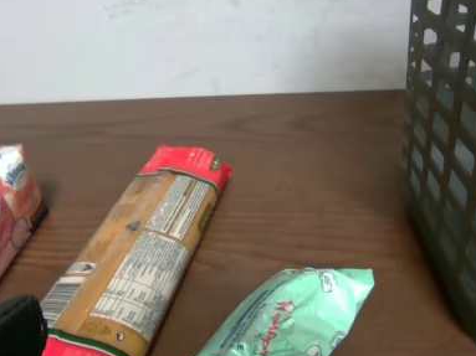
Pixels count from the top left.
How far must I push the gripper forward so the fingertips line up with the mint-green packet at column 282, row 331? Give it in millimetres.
92 mm
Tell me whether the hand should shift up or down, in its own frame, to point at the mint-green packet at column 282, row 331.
down
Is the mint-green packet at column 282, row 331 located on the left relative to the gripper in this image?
no
